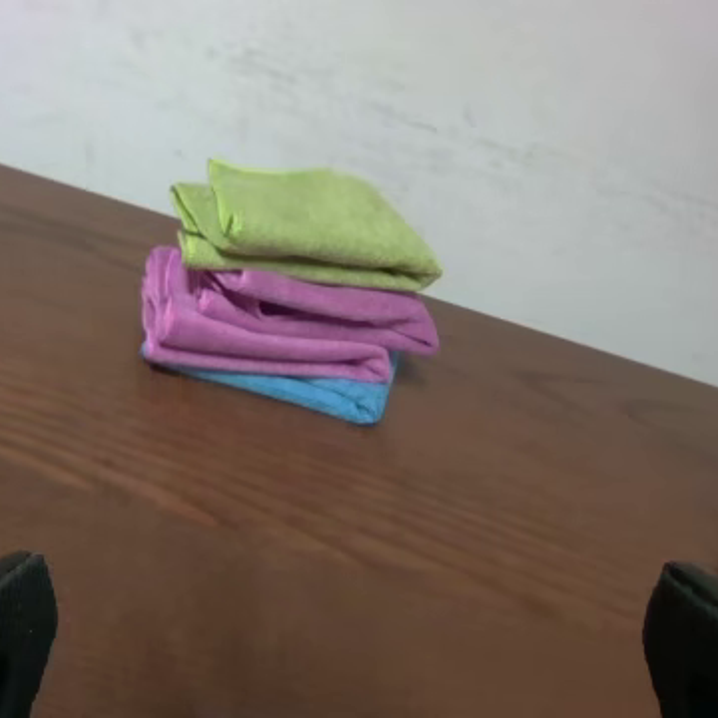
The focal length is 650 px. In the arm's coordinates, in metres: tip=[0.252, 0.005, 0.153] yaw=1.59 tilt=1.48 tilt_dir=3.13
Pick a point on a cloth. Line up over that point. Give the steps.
Cloth: pixel (304, 222)
Where the gripper would land: below the picture
Offset right in the picture ~ -0.009 m
Offset up in the picture ~ 0.312 m
Picture right, in the arm's axes = (cos(yaw), sin(yaw)) = (cos(1.59), sin(1.59)) = (-0.019, 1.000)
Picture up, in the arm's axes = (-sin(yaw), cos(yaw)) = (-1.000, -0.019)
Move = offset right * picture right + offset up * picture up = -0.009 * (-0.019, 1.000) + 0.312 * (-1.000, -0.019) = (-0.312, -0.015) m
Target = tip + move = (0.252, 0.005) + (-0.312, -0.015) = (-0.060, -0.010) m
Length of the move = sqrt((-0.312)**2 + (-0.015)**2) = 0.312 m
Lined up before the move (within 0.02 m)? 0.312 >= 0.02, so no
